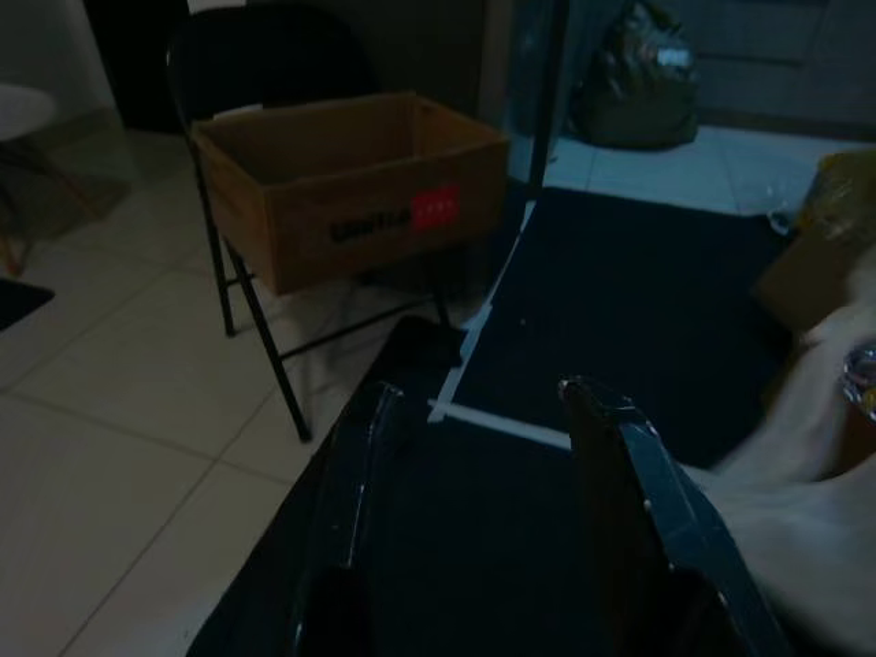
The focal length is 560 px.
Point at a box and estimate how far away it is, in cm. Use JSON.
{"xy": [303, 212], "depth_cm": 78.0}
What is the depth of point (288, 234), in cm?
78.6
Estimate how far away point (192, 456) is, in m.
1.083
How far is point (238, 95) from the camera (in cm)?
103.1
